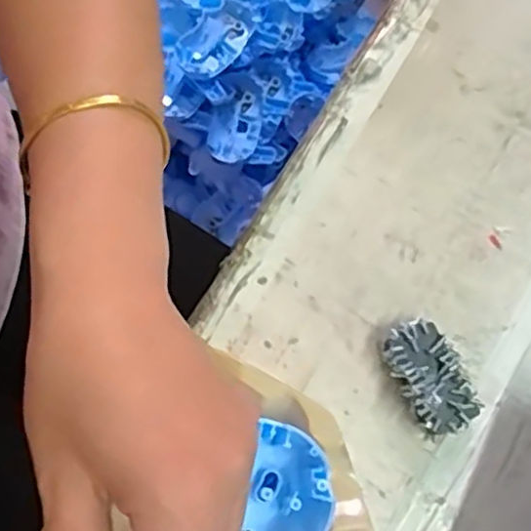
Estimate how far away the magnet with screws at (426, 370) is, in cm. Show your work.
Endpoints: (399, 322), (464, 428)
Real size: about 6.0 cm
Size in the image = sqrt((464 - 399)^2 + (428 - 322)^2) = 124 px
Focal length: about 690 px
Distance = focal length * real size / size in the image = 690 * 6.0 / 124 = 33.4 cm
